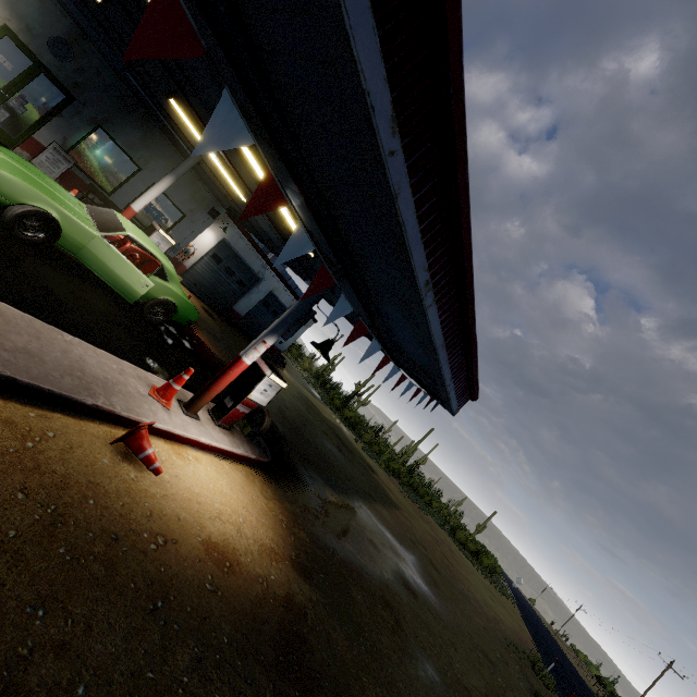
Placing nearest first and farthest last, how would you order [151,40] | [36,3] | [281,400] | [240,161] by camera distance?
[151,40]
[240,161]
[36,3]
[281,400]

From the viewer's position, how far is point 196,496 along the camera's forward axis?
4.88 m

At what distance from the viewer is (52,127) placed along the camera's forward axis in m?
11.0

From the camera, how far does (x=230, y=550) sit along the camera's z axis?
4457mm

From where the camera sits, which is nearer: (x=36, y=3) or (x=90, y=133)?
(x=36, y=3)

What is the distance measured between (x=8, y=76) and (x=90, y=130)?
2055 mm

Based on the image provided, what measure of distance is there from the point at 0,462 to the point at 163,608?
189 centimetres

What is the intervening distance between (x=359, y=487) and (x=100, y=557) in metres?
13.7

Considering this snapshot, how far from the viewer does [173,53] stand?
1818 millimetres

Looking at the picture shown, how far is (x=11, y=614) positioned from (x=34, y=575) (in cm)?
30

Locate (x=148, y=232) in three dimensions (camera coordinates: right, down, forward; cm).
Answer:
(-623, -361, 1086)

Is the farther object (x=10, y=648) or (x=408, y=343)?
(x=408, y=343)

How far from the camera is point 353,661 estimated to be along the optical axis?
4.75 metres

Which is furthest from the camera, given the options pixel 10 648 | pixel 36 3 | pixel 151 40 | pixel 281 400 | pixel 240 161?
pixel 281 400

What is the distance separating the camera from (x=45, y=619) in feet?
7.71

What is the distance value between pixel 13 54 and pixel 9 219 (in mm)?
7631

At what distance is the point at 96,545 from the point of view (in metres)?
3.08

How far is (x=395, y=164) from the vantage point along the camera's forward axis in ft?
9.06

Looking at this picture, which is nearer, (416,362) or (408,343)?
(408,343)

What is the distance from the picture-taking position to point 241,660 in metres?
3.28

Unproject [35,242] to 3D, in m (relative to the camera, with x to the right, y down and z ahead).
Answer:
(-6.09, -2.06, 6.77)

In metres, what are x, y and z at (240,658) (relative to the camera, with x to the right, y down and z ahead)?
(-1.02, 2.93, 3.29)

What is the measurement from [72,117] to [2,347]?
11.5 m
